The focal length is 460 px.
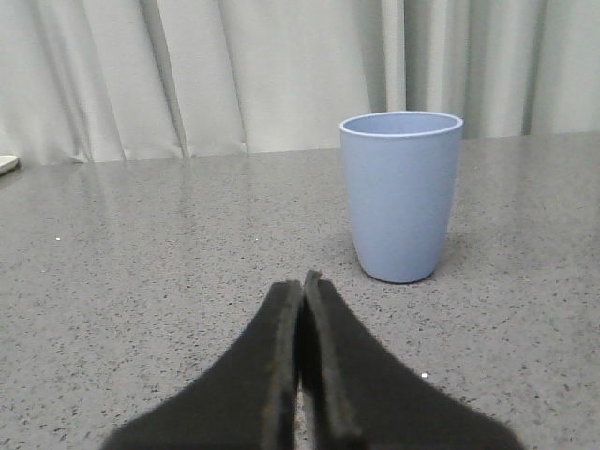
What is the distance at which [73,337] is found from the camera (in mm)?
282

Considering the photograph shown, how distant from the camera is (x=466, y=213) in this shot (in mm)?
424

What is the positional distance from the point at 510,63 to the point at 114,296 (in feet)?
1.975

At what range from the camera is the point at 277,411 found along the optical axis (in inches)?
2.59

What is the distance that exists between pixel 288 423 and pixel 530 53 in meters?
0.714

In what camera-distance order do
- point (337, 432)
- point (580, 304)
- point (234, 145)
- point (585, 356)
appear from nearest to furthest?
point (337, 432) → point (585, 356) → point (580, 304) → point (234, 145)

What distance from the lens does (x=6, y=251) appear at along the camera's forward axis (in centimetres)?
40.9

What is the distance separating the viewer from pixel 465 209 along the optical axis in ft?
1.416

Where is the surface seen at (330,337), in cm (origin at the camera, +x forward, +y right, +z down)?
(8.7, 0.6, 2.5)

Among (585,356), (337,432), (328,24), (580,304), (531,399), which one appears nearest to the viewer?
(337,432)

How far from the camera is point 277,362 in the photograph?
0.258ft

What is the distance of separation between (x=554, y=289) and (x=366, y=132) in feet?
0.528

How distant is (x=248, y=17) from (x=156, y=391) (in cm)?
52.6

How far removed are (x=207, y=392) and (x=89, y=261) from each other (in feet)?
1.146

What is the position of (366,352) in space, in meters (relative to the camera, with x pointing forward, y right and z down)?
(0.082, 0.012, 0.026)

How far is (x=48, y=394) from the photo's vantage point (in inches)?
9.29

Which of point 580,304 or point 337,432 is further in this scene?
point 580,304

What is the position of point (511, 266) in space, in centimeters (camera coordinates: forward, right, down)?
(32.8, 14.9, 4.4)

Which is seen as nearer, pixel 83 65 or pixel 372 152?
pixel 372 152

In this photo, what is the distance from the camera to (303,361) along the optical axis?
0.106 m

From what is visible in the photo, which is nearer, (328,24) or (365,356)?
(365,356)

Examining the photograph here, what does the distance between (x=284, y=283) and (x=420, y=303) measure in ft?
0.648

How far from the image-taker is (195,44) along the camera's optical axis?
2.056 ft
